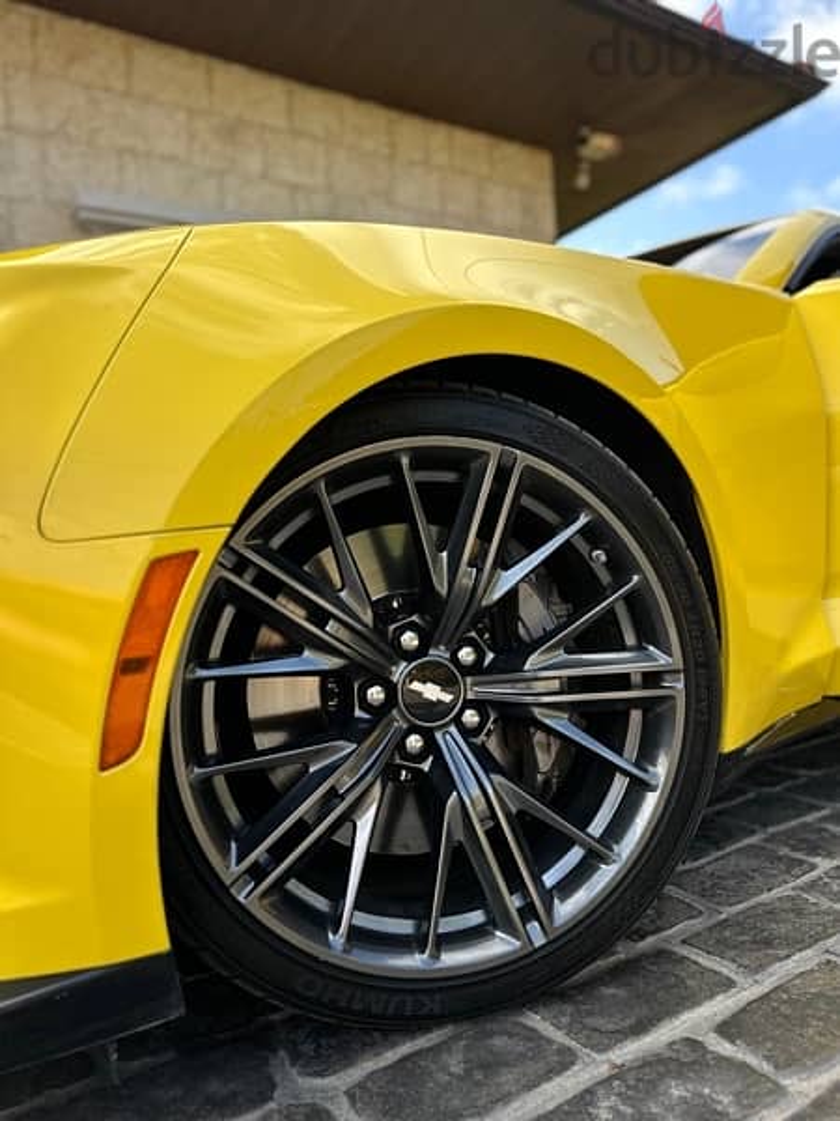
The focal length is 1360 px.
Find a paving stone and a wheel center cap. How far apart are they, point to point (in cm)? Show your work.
Paving stone: at (674, 1090), depth ≈ 129.7 cm
Wheel center cap: at (432, 692), depth ≈ 141.4 cm
Difference across the image ≈ 43.5 cm
Depth difference = 141.4 − 129.7 = 11.7 cm
Straight-line distance = √(difference across the image² + depth difference²) = √(43.5² + 11.7²) = 45.0 cm
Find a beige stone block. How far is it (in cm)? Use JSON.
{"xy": [131, 124], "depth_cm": 460.6}
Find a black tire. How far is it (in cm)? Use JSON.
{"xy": [639, 869], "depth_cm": 147.1}
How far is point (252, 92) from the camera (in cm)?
488.9
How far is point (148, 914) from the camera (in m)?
1.239
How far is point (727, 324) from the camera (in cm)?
162.5
